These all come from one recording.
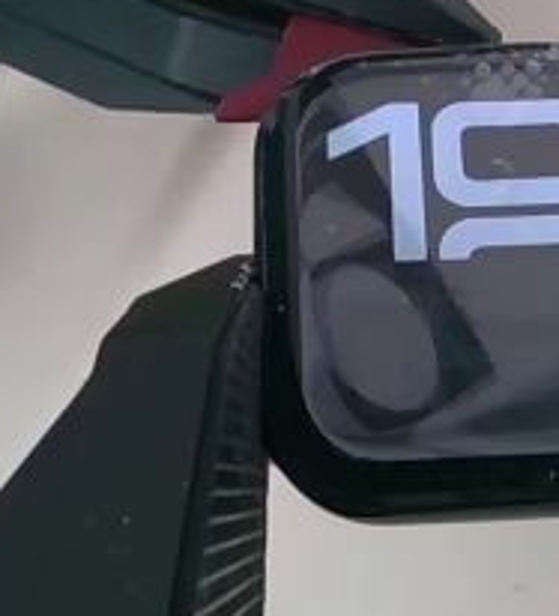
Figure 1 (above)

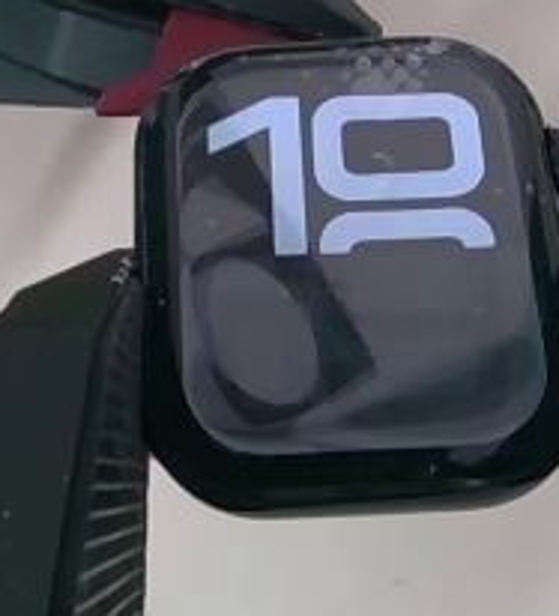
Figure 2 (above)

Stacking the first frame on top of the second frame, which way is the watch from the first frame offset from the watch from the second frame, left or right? right
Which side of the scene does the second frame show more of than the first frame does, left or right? right
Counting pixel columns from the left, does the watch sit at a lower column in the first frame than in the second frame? no
